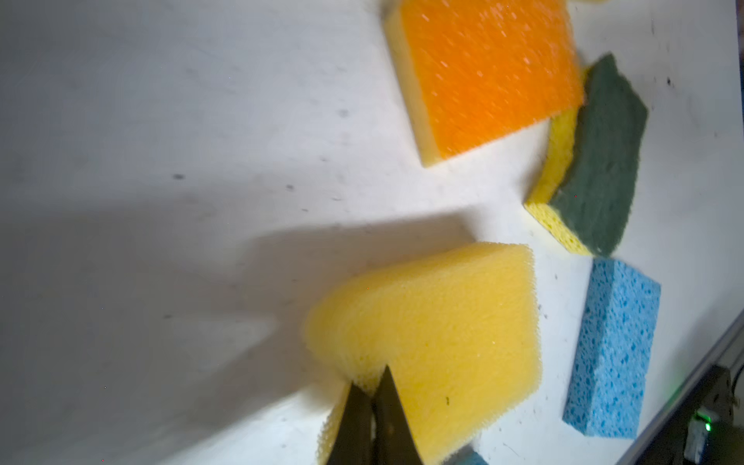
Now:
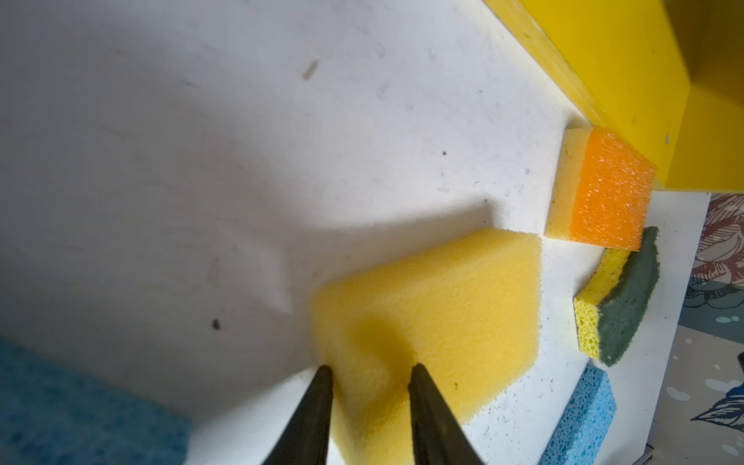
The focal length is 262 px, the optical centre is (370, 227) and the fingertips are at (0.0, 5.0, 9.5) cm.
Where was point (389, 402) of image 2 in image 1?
out of view
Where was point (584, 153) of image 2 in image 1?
[408, 43]
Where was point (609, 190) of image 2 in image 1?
[473, 65]
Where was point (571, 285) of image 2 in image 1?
[512, 192]
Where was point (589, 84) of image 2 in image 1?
out of view
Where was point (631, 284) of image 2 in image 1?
[589, 151]
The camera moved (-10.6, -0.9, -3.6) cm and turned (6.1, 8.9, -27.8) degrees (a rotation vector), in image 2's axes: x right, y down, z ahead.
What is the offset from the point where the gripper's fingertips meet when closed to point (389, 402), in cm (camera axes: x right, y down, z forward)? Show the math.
Same point in image 1: out of view, so can't triangulate
Depth by eye ≈ 9.2 cm
Right of the camera ≈ 0.7 cm
Down from the camera ≈ 5.8 cm
Offset = (right, down, depth) − fingertips = (0.7, 5.8, 9.2) − (0.0, 5.0, 9.5) = (0.7, 0.8, -0.3) cm
Between the fingers? yes
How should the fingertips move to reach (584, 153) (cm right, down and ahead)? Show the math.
Same point in image 1: (408, 43)
Lens distortion: small
With the camera's turn undone = (408, 43) rotated by (-6.1, -8.9, 27.8) degrees = (435, 111)
Shift in x = 435 − 584 = -149 px
Pixels from centre = 435 − 370 = 65 px
Depth = (focal length × move right − pixels from centre × move ahead) ÷ shift = (262 × (-10.6) − 65 × (-3.6)) ÷ (-149) = (-2777.2 − (-234)) ÷ (-149) = -2543.2 ÷ (-149) = 17.1 cm
Right of the camera ≈ 14.1 cm
Down from the camera ≈ -4.5 cm
Offset = (right, down, depth) − fingertips = (14.1, -4.5, 17.1) − (0.0, 5.0, 9.5) = (14.1, -9.5, 7.6) cm
Between the fingers? no
